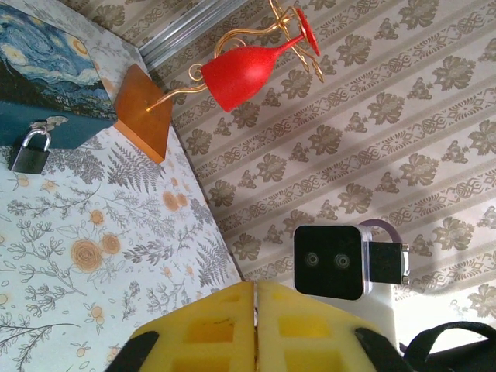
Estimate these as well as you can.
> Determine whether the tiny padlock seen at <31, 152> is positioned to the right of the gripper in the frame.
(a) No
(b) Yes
a
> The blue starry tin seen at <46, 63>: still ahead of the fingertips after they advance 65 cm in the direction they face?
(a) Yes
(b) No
b
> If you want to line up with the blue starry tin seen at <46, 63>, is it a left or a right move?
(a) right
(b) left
b
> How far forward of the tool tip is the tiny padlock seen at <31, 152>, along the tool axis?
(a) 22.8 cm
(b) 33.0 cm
a
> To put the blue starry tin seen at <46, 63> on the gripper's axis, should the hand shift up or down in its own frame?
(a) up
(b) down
a
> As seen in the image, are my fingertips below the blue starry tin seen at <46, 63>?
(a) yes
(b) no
a
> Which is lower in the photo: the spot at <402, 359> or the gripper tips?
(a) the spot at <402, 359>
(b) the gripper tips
a
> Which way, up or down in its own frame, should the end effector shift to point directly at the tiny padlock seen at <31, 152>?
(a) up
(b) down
b
